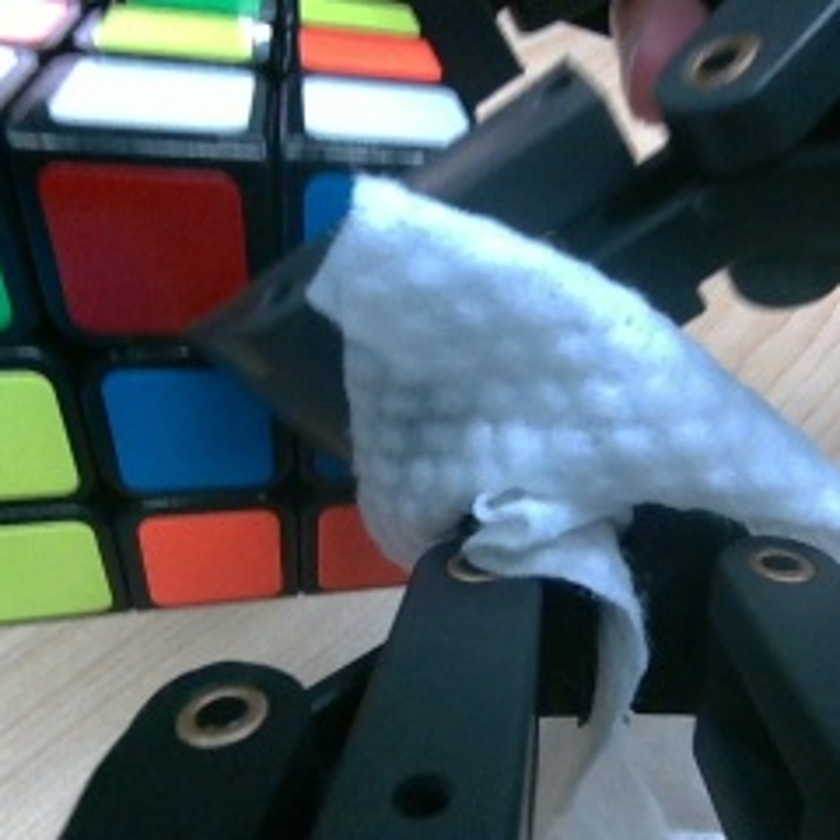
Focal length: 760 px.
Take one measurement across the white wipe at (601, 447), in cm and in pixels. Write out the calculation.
True size ≈ 3.0 cm
Endpoints: (500, 571), (689, 341)
Size in pixels = √((689 − 500)² + (571 − 341)²) = 298 px
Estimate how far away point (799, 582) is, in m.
0.079
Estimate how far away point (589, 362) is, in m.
0.066
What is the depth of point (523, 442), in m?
0.072
